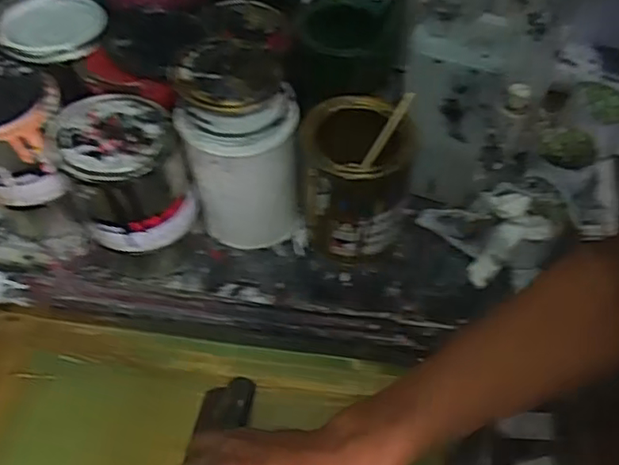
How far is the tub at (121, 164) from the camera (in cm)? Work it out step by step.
Opposite edges: (94, 95), (155, 252)
Actual span ≈ 16.1 cm
Span in pixels = √((155 − 94)² + (252 − 95)²) = 168 px
Focal length ≈ 600 px
Distance = focal length × actual span / span in pixels = 600 × 16.1 / 168 = 57.5 cm
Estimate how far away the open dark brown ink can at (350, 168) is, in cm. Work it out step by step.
Opposite edges: (358, 96), (358, 260)
Actual span ≈ 16.9 cm
Span in pixels = 260 − 96 = 164 px
Distance = focal length × actual span / span in pixels = 600 × 16.9 / 164 = 61.8 cm
